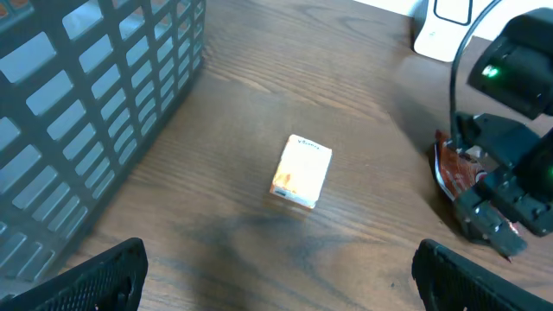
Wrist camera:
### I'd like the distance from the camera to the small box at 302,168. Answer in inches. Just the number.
12.2

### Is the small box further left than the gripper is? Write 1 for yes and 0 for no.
0

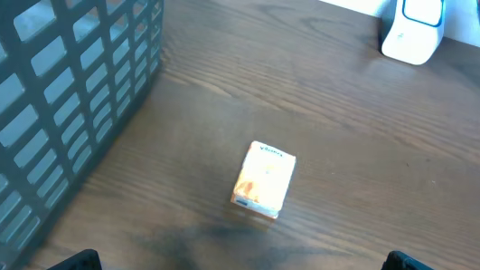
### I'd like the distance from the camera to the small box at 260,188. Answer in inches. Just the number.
12.0

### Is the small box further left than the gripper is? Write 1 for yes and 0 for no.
0

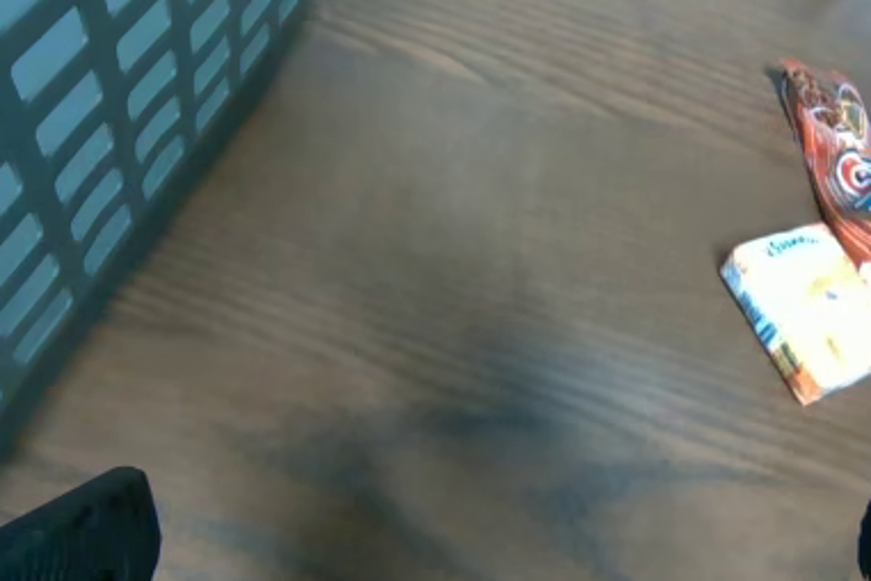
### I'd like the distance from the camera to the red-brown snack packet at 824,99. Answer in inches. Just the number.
16.4

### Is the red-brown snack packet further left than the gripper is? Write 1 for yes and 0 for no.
0

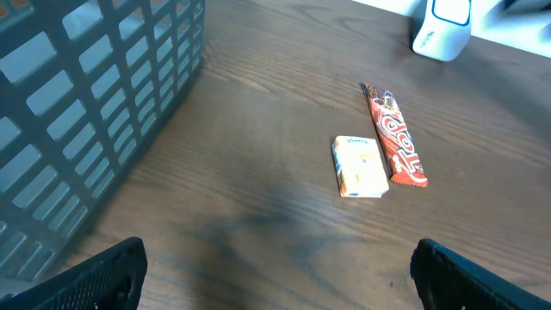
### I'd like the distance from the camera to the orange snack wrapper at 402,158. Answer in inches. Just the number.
14.1

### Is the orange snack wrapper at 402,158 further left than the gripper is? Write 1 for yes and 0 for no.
0

